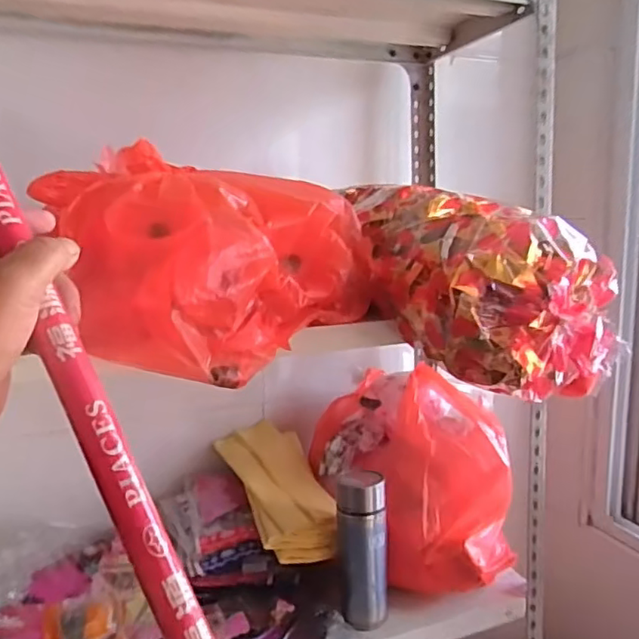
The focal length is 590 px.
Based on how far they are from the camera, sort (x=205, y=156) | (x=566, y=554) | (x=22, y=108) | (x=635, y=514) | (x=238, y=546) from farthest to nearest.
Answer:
(x=566, y=554) → (x=635, y=514) → (x=205, y=156) → (x=22, y=108) → (x=238, y=546)

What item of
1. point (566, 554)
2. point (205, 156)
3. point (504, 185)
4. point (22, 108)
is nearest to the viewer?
point (22, 108)

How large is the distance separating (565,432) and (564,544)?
0.845 feet

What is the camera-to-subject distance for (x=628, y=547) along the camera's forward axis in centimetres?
113.5

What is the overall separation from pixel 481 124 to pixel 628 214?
1.936ft

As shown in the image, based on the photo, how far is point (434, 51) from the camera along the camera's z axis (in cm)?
103.9

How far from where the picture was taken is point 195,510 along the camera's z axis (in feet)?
2.958

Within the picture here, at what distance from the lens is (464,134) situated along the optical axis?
1625 millimetres

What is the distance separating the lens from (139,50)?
0.944m

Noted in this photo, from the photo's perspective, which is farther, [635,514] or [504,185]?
[504,185]

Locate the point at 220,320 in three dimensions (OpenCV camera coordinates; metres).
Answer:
(-0.094, 0.001, 0.562)

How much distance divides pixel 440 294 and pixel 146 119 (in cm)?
64.8

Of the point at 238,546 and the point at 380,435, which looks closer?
the point at 238,546

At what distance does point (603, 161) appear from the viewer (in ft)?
3.862

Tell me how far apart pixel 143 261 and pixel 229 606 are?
1.562ft

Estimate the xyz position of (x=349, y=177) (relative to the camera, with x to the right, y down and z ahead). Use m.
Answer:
(0.054, -0.254, 1.058)

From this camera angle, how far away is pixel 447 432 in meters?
0.898

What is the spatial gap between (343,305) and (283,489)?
0.338 m

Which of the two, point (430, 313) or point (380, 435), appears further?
point (380, 435)

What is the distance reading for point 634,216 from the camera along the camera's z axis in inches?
43.74

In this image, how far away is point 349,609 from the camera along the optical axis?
790mm

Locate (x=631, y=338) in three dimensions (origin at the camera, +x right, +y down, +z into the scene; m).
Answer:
(0.610, 0.038, 1.152)

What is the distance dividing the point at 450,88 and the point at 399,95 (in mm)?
671
